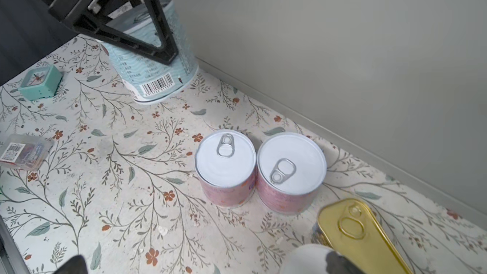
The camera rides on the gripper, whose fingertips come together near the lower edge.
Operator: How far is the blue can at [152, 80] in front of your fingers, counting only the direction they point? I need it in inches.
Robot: 5.7
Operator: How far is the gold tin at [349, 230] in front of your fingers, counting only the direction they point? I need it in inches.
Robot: 4.4
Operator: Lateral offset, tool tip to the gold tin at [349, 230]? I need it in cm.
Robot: right 14.1
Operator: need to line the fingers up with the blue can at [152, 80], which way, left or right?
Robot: left
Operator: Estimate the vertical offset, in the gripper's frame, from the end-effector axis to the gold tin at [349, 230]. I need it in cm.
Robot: down 10.4
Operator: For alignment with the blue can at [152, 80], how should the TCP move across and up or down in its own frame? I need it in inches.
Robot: left 1.8, up 1.1
